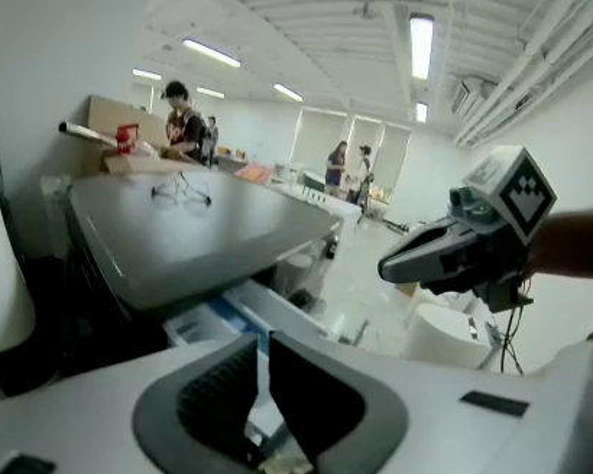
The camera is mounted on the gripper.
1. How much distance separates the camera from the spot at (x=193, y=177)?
63.7 centimeters.
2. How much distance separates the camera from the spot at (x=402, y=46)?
192.2 centimeters.
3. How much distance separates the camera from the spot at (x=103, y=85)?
84.5 centimeters.
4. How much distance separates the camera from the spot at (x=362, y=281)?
277.1 centimeters.
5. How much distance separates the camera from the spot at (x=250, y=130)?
544.5 centimeters.
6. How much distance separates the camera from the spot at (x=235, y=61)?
315.0 centimeters.
